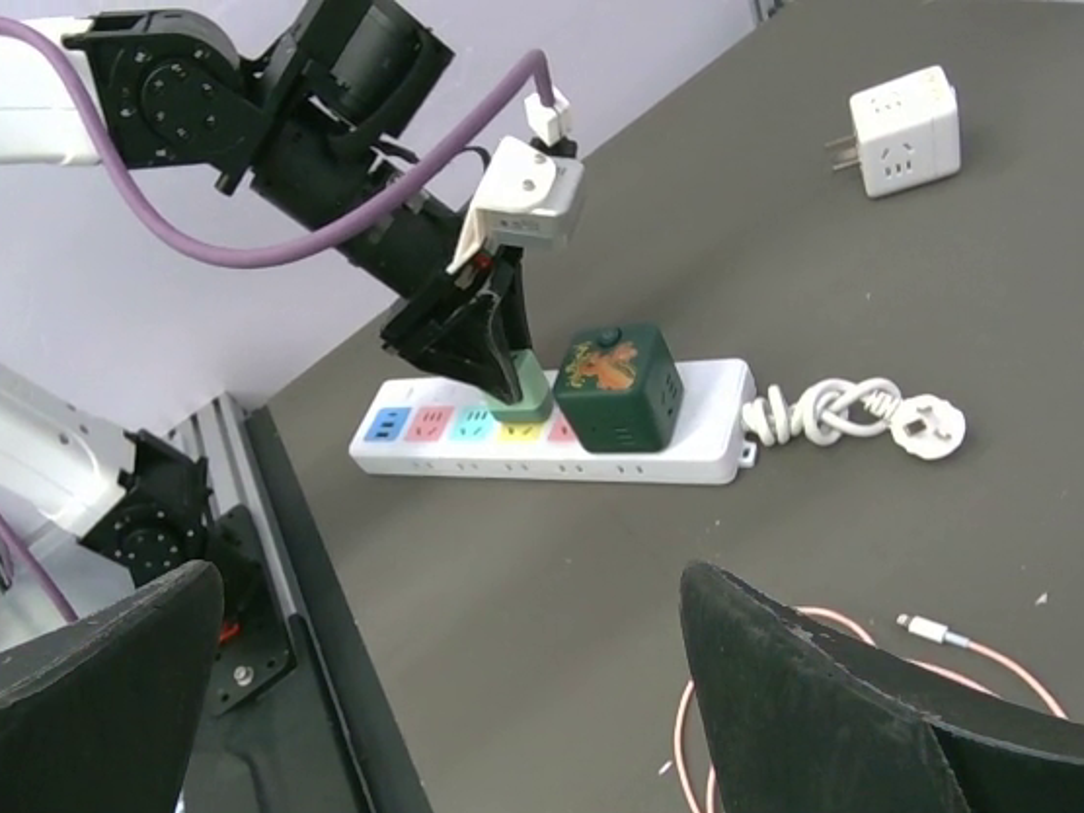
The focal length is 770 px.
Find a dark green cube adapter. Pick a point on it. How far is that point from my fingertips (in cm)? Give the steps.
Where the fingertips would meet: pixel (450, 577), depth: about 14.9 cm
Dark green cube adapter: pixel (619, 385), depth: about 42.6 cm
Ahead = object depth - fingertip depth = 42.6 - 14.9 = 27.7 cm
Right of the fingertips: about 8.7 cm
Down from the fingertips: about -7.0 cm
Straight-line distance = sqrt(ahead^2 + right^2 + down^2) = sqrt(27.7^2 + 8.7^2 + (-7.0)^2) = 29.9 cm
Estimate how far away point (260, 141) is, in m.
0.371
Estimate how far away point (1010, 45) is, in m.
0.575
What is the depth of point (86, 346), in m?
0.755
